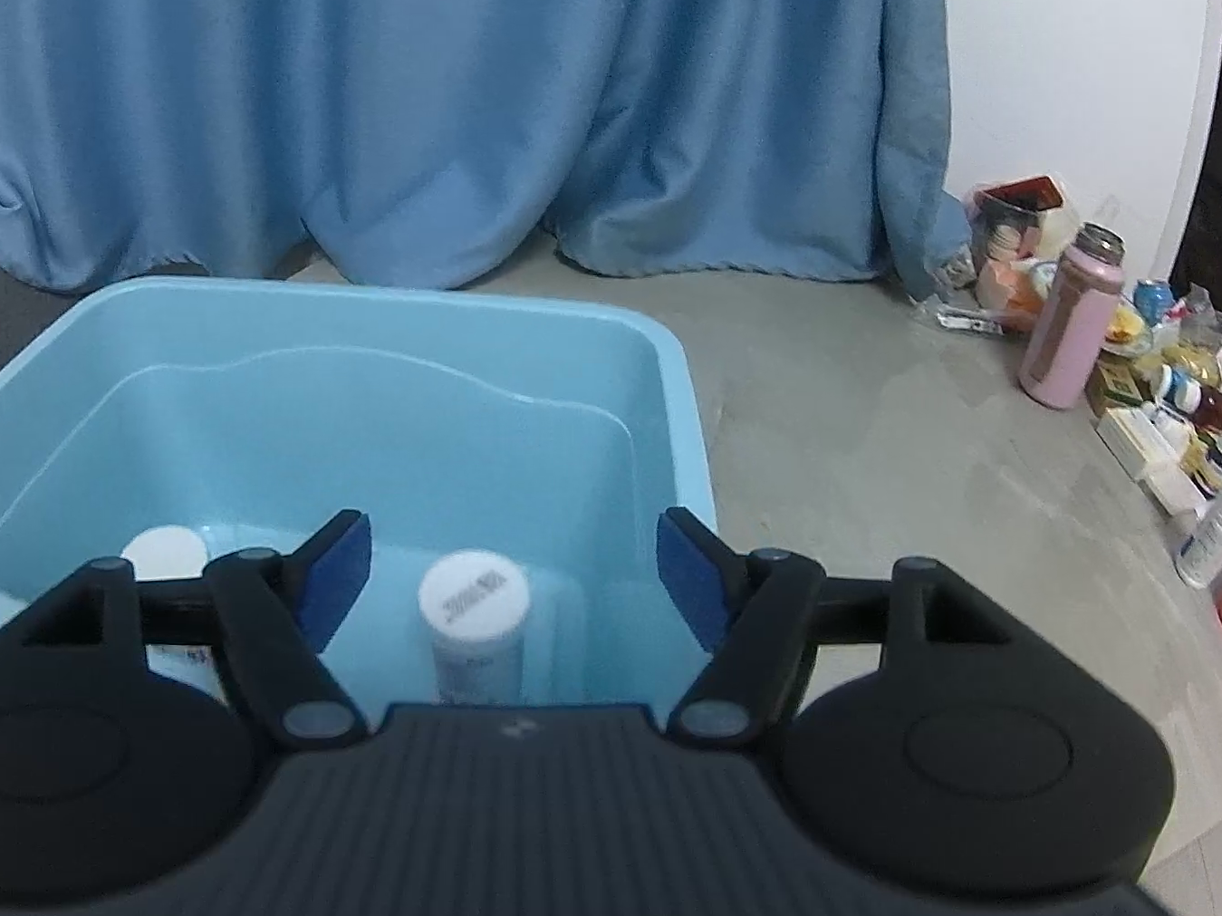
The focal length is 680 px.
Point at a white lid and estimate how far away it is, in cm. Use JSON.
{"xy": [471, 594], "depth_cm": 27.8}
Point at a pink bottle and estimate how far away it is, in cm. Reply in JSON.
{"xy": [1085, 292], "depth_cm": 48.0}
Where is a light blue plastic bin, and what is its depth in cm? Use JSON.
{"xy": [536, 431], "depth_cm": 34.3}
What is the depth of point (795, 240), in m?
0.777
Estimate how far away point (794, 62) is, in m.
0.663
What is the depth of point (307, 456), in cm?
37.1
